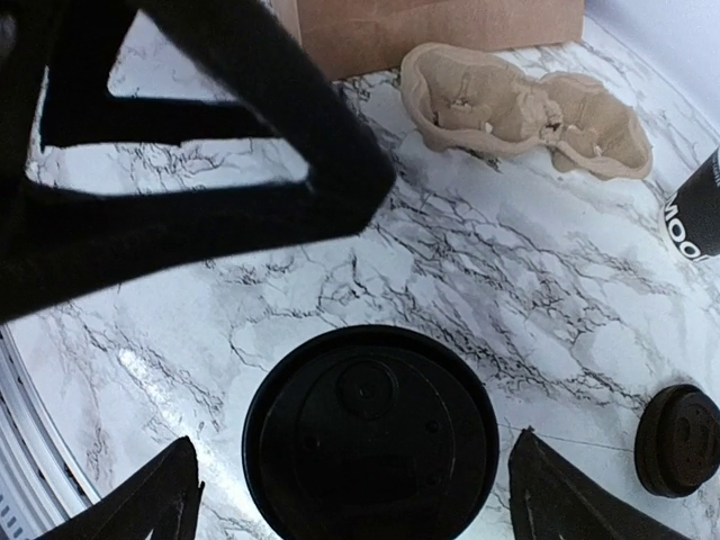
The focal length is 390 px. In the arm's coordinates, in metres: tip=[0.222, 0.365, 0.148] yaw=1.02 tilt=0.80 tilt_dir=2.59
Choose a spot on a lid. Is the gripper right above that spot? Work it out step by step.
Lid: at (371, 433)
Spot straight below the gripper: (354, 454)
Offset right in the picture: about 0.005 m
Offset up in the picture: about 0.007 m
Picture right, in the arm's axes = (cos(yaw), sin(yaw)) = (cos(1.02), sin(1.02)) = (0.523, 0.852)
Picture up, in the arm's axes = (-sin(yaw), cos(yaw)) = (-0.852, 0.523)
Move = offset right * picture right + offset up * picture up = 0.005 * (0.523, 0.852) + 0.007 * (-0.852, 0.523) = (-0.003, 0.008) m
Goal = tip + move = (0.222, 0.365) + (-0.003, 0.008) = (0.219, 0.373) m
Distance to move = sqrt((-0.003)^2 + 0.008^2) = 0.009 m
Lined up (within 0.02 m)? 0.009 < 0.02, so yes
